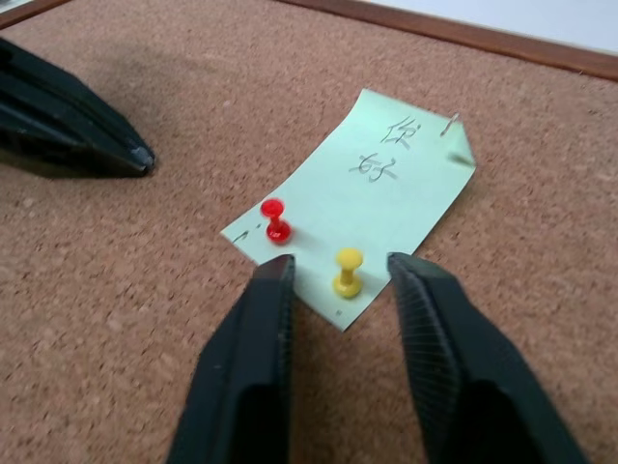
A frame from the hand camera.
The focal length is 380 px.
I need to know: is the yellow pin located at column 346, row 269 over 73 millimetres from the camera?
yes
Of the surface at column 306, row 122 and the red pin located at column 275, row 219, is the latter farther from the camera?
no
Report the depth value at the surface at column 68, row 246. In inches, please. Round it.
5 inches.
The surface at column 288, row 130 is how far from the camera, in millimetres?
The depth is 149 millimetres.
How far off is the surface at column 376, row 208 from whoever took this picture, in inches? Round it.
Approximately 5 inches.
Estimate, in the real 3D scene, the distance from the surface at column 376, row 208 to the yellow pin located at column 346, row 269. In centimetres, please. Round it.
About 3 centimetres.
